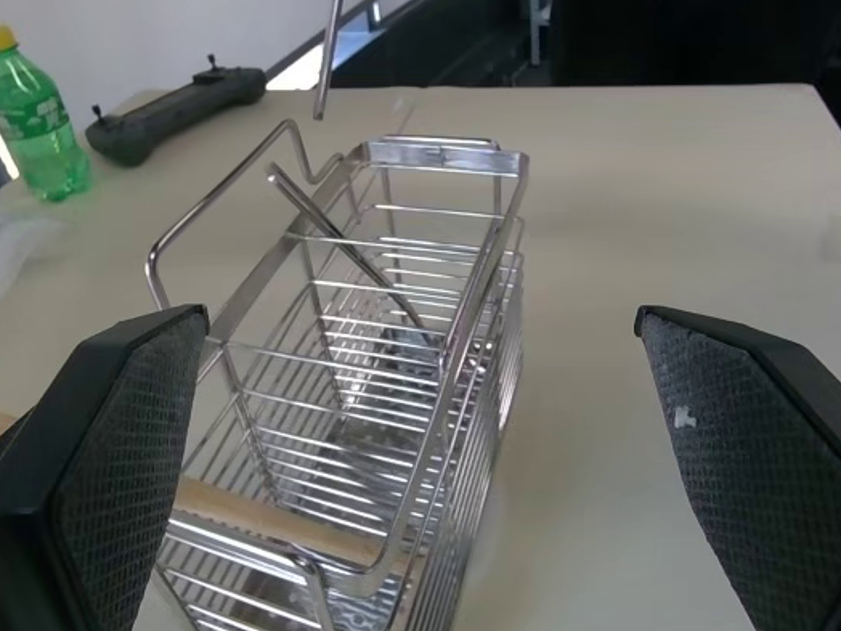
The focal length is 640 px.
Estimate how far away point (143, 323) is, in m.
0.088
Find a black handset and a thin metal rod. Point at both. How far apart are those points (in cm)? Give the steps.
Black handset: at (180, 108), depth ≈ 71.9 cm
Thin metal rod: at (316, 217), depth ≈ 25.6 cm
Offset across the image ≈ 25.3 cm
Depth offset = 71.9 − 25.6 = 46.3 cm
Straight-line distance = √(offset across the image² + depth offset²) = √(25.3² + 46.3²) = 52.8 cm
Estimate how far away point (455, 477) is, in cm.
22.5
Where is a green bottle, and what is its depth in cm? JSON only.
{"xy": [32, 114], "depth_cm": 58.4}
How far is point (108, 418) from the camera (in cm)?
6.7
